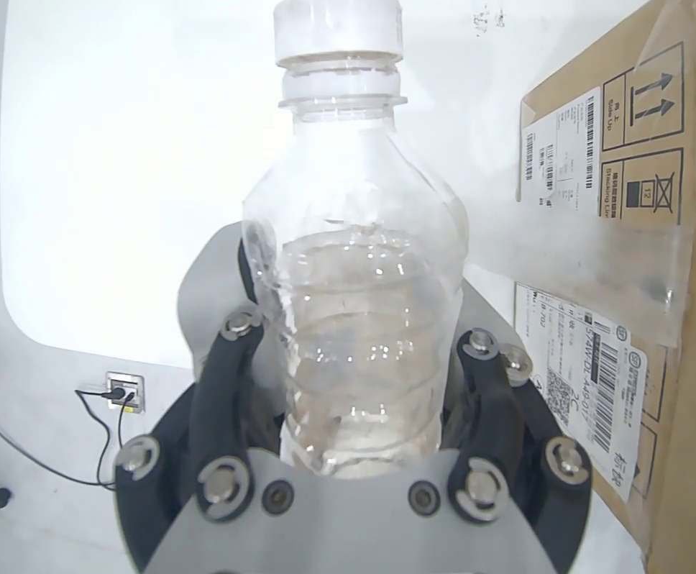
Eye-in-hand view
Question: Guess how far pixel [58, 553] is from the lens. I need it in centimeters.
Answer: 117.9

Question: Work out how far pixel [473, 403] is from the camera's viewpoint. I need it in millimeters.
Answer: 82

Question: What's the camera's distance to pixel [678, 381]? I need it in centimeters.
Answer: 12.3

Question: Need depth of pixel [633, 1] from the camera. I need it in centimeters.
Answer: 22.3

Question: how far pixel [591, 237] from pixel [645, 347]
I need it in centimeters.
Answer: 5.8

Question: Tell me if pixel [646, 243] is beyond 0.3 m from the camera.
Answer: No.

